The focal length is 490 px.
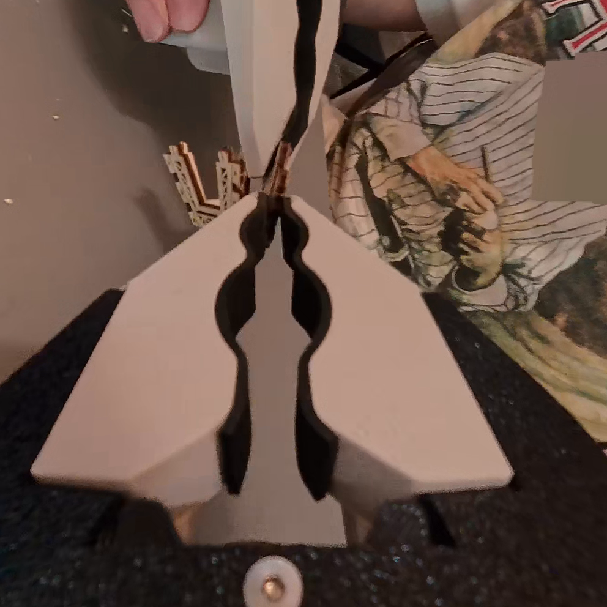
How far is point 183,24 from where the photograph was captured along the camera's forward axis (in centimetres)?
14.4

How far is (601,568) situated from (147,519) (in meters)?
0.05

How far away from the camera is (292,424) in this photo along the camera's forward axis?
232 mm

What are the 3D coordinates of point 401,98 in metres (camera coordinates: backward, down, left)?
(-0.345, -0.150, -0.070)

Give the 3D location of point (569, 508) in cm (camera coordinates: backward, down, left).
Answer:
(-6.6, 2.5, -3.3)

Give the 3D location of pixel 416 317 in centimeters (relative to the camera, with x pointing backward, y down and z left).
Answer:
(-9.3, 0.2, -2.1)

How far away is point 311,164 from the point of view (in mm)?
295

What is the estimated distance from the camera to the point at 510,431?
7.5 centimetres

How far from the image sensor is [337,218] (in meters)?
0.35

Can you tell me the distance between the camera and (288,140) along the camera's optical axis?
159mm

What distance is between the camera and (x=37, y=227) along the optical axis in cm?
16.1

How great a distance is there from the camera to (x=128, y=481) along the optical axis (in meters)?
0.07

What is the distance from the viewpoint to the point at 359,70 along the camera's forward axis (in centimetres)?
57.0
